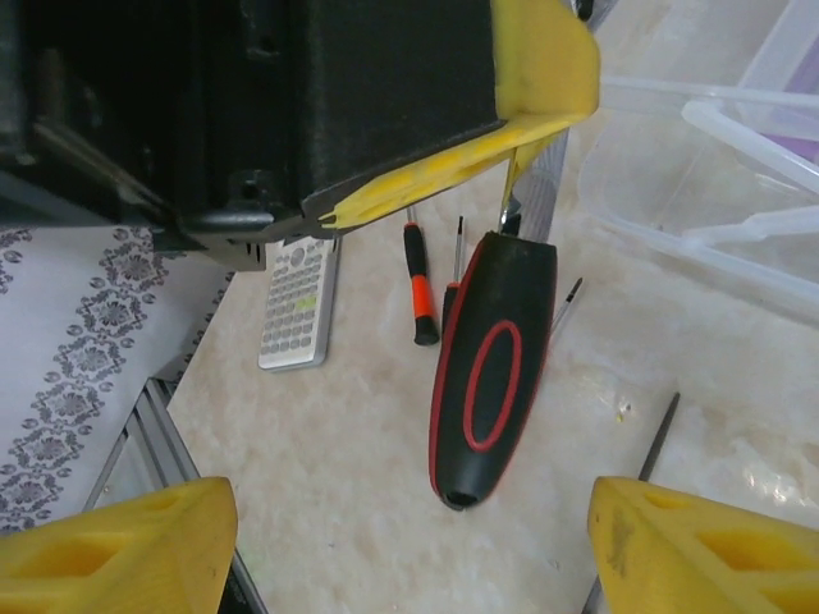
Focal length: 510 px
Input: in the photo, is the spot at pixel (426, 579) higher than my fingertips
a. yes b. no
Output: b. no
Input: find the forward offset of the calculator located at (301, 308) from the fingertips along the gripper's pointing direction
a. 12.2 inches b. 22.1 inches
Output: a. 12.2 inches
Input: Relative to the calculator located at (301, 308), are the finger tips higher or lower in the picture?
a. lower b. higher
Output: a. lower
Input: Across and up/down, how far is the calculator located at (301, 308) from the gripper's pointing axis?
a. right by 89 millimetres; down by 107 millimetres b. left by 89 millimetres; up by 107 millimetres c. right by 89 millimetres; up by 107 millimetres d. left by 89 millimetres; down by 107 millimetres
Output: d. left by 89 millimetres; down by 107 millimetres
